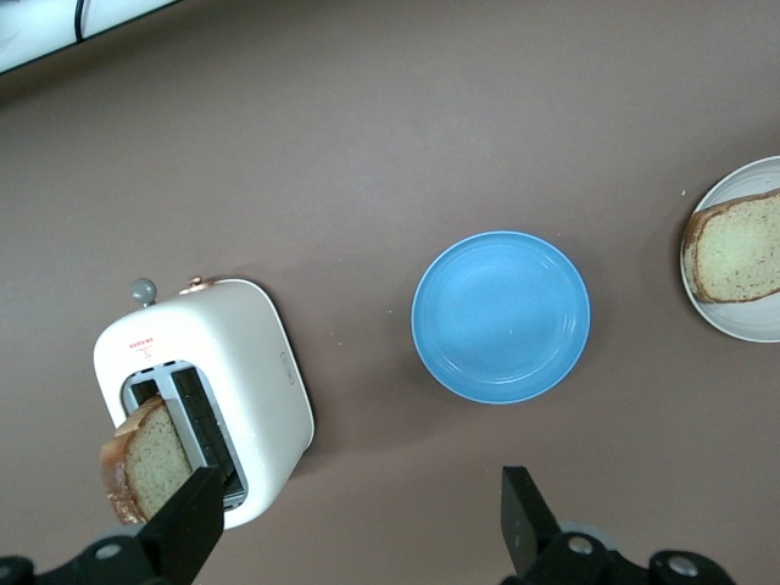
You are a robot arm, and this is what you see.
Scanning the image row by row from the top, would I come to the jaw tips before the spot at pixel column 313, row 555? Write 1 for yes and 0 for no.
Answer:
1
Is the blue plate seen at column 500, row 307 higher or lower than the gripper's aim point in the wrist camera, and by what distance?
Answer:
1.7 centimetres up
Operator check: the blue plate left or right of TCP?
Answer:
Right
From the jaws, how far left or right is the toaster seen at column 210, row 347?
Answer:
15.3 centimetres to the left
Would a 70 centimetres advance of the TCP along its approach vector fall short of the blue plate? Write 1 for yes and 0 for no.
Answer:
0
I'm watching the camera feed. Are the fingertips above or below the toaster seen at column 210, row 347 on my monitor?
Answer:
Below
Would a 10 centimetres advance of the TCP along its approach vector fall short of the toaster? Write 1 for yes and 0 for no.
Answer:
1
